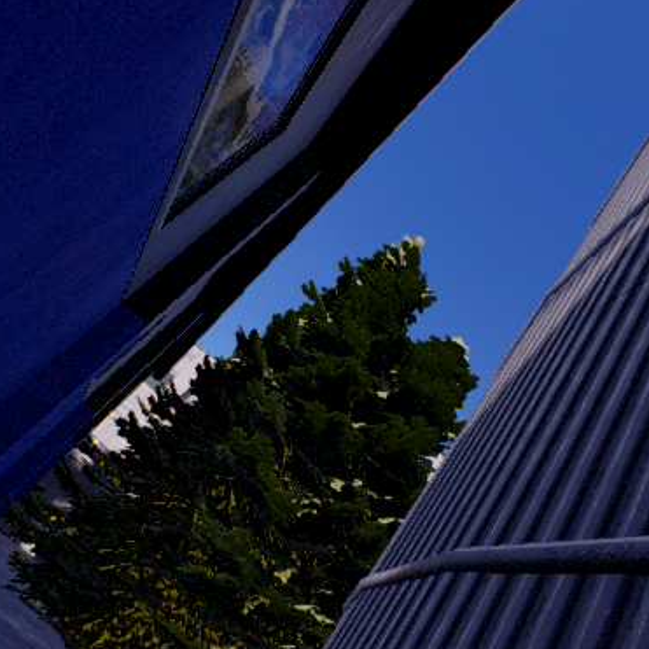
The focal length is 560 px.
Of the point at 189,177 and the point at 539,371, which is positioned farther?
the point at 189,177

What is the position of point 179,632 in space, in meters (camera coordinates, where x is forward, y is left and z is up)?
(9.25, 2.44, -5.27)

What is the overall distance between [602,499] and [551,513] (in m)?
0.24

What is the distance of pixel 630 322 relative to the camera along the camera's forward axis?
8.51 ft

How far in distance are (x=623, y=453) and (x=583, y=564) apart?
0.48 meters

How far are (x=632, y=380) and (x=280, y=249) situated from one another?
13442 mm

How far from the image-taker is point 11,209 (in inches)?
155

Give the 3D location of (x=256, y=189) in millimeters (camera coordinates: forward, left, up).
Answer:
(11357, 1173, 2419)

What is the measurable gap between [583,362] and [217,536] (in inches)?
366

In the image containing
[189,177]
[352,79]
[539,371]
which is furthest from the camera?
[352,79]

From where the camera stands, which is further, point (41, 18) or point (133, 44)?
point (133, 44)

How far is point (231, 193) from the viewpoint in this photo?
960 centimetres

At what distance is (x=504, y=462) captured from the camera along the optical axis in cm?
262

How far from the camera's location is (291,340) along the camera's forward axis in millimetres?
14603

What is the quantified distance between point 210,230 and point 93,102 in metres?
7.09

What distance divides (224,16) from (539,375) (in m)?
3.10

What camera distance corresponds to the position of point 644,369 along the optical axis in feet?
7.01

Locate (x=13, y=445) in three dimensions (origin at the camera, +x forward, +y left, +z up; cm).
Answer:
(856, 439, -182)

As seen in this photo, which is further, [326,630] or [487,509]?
[326,630]

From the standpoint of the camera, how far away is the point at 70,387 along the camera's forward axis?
9.01 metres

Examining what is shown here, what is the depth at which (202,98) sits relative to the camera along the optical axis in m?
5.08

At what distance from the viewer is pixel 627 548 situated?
1.39 m

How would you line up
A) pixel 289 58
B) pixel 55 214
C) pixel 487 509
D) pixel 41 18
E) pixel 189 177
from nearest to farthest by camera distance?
1. pixel 487 509
2. pixel 41 18
3. pixel 55 214
4. pixel 289 58
5. pixel 189 177
